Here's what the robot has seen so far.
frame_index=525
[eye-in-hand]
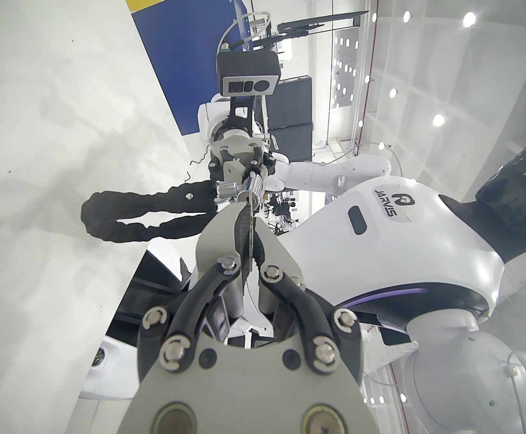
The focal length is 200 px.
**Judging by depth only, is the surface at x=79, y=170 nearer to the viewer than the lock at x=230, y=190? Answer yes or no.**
no

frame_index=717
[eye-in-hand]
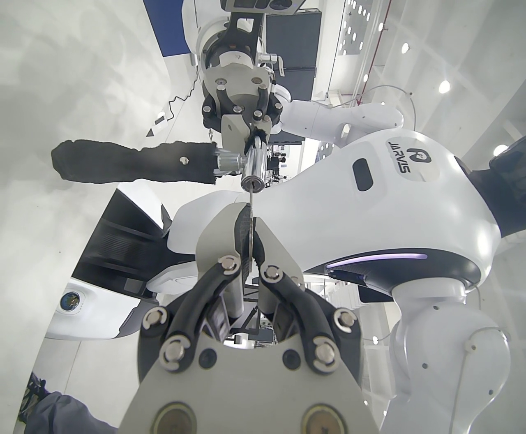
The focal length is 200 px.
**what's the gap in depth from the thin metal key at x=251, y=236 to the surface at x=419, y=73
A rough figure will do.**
about 3683 millimetres

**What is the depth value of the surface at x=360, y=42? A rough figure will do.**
about 4716 millimetres

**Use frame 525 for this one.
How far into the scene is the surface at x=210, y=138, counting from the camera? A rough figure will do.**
about 325 millimetres

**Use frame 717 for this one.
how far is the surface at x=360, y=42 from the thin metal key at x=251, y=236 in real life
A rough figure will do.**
about 7082 millimetres

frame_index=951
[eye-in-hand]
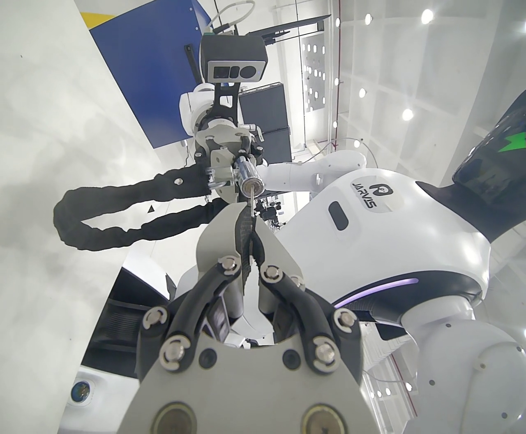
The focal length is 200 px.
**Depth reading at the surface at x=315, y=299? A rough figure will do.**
about 83 millimetres

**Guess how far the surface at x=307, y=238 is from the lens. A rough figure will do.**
about 383 millimetres

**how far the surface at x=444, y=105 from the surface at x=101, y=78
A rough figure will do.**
about 4794 millimetres

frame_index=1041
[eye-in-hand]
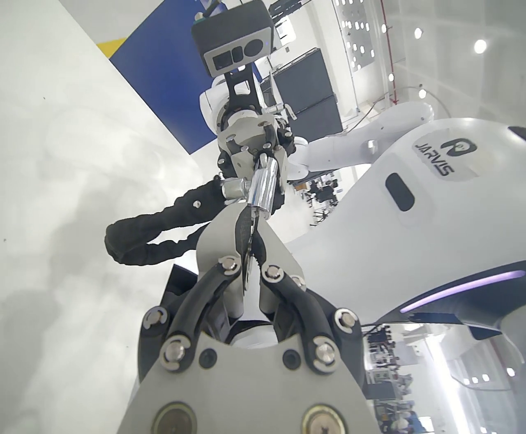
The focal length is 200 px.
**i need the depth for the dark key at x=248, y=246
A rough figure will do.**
about 118 millimetres

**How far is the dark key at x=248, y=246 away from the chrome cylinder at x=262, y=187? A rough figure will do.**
about 45 millimetres

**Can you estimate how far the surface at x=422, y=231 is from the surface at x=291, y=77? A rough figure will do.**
about 3735 millimetres

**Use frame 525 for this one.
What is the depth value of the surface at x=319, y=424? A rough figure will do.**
about 44 millimetres

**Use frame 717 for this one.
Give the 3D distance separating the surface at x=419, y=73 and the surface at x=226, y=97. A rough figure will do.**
about 5893 millimetres

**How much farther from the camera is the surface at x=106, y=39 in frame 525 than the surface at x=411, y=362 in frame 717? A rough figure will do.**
107 millimetres

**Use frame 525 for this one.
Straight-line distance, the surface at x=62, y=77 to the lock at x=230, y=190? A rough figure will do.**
about 318 millimetres

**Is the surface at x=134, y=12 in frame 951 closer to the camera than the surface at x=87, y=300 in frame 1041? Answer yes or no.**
no

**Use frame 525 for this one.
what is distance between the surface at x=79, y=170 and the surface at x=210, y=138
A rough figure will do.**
about 199 millimetres

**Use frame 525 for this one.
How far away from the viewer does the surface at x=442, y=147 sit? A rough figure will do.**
about 3668 millimetres

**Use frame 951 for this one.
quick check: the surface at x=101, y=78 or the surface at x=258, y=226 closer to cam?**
the surface at x=258, y=226

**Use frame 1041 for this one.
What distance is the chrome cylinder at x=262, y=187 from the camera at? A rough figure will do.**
about 139 millimetres

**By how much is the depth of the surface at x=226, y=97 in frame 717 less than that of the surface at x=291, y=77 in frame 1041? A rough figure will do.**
2916 millimetres

